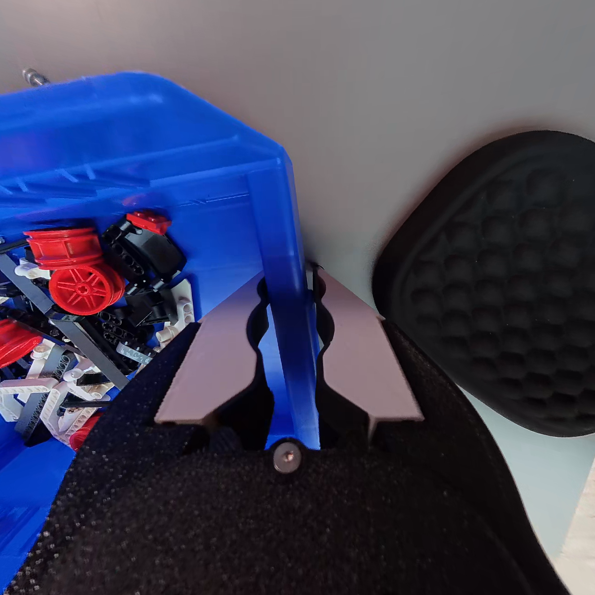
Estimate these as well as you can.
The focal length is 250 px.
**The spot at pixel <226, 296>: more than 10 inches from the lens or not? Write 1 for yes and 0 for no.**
0

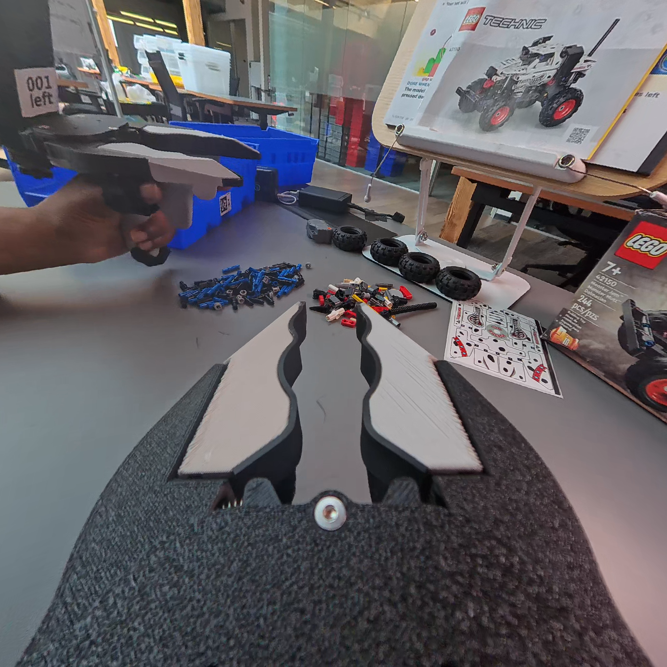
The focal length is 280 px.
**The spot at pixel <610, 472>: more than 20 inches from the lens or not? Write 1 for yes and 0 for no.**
0

